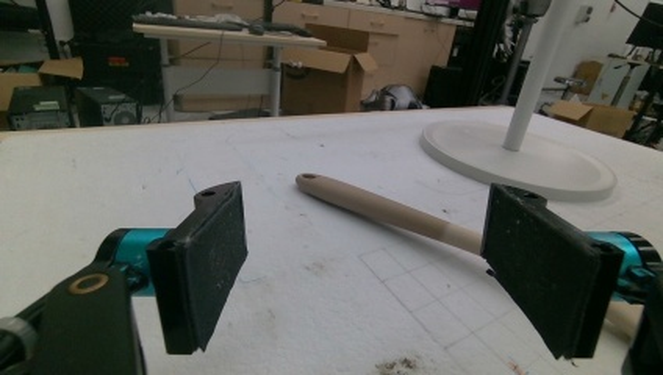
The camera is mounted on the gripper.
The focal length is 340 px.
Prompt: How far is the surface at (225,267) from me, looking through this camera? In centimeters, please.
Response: approximately 8.5 cm

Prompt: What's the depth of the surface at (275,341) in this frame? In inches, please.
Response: approximately 6.0 in

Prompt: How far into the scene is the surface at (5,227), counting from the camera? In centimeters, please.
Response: approximately 19.8 cm

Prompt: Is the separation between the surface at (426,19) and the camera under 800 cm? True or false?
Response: true

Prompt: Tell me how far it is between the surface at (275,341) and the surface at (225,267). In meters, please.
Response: approximately 0.082 m

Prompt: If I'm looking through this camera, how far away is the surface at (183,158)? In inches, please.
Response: approximately 12.1 in

